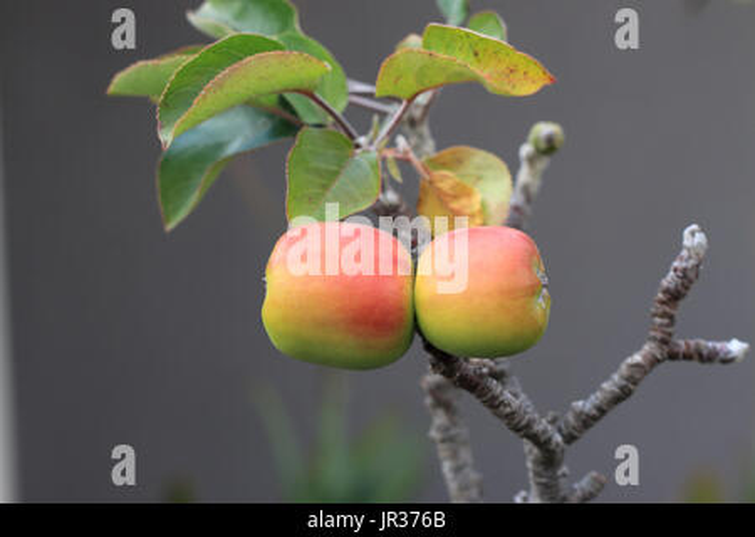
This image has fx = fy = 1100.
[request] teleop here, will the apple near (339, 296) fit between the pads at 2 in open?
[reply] no
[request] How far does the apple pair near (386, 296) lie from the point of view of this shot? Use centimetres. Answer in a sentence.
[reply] The range from the camera to the apple pair near (386, 296) is 48.2 cm.
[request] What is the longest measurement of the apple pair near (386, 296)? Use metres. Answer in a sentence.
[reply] In the real world, the longest dimension of the apple pair near (386, 296) is about 0.122 m.
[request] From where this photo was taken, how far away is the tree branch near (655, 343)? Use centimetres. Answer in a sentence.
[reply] The camera is separated from the tree branch near (655, 343) by 57.3 cm.
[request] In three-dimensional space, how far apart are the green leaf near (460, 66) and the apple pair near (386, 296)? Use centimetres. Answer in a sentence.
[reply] distance from the green leaf near (460, 66) to the apple pair near (386, 296) is roughly 11.2 cm
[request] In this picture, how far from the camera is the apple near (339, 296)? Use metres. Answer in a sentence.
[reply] The distance between the lens and the apple near (339, 296) is 0.476 m.
